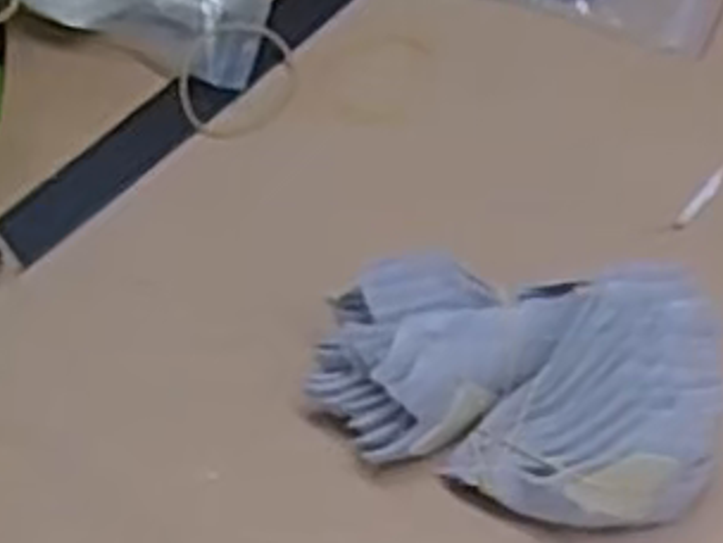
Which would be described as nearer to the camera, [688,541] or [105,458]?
[688,541]

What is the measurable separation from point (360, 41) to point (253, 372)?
147 millimetres

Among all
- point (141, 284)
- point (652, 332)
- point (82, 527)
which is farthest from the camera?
point (141, 284)

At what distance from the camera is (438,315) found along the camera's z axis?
451mm

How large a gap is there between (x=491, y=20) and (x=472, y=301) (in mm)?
159

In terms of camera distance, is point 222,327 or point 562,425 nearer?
point 562,425

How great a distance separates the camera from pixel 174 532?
473 millimetres

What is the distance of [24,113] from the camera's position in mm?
581

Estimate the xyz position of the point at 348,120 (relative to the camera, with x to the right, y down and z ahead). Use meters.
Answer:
(-0.004, -0.056, 0.562)

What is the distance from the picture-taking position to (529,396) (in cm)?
44.7

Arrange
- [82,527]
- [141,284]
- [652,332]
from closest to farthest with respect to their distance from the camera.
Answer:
1. [652,332]
2. [82,527]
3. [141,284]

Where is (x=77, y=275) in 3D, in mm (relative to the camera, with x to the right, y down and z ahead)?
(-98, 1, 541)

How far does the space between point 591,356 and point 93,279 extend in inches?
7.53

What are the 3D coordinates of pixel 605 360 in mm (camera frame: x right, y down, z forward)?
(71, 26, 429)

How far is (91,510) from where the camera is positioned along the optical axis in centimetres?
48.1

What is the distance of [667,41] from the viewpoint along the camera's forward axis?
556mm

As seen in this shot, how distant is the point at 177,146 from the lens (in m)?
0.56

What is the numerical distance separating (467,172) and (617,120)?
2.31 inches

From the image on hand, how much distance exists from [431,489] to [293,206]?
0.13 m

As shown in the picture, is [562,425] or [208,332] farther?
[208,332]

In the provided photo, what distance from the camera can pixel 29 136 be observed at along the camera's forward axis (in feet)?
1.88

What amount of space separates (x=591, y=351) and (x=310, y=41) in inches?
8.04

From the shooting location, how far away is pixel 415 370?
0.44 m
